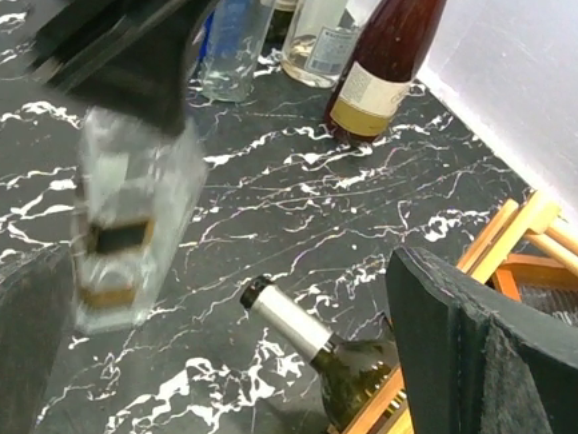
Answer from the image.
- Give me the depth of the point at (507, 40).
1: 1.422 m
2: 0.733 m
- 2
- Compute the depth of the point at (390, 183) in camera coordinates.
1: 1.043 m
2: 2.505 m
3: 0.673 m
4: 1.616 m
- 3
- depth of the point at (441, 281)
1: 0.025 m
2: 0.069 m
3: 0.117 m
4: 0.041 m
- 3
- The point at (162, 23) vs the point at (234, 124): is the first one farther from the camera?
1: Yes
2: No
- 2
- Give the depth of the point at (44, 107) relative to the camera.
1: 0.414 m
2: 0.586 m
3: 0.292 m
4: 0.206 m
- 2
- the point at (322, 22) further than 2 m from cam
1: No
2: Yes
- 1
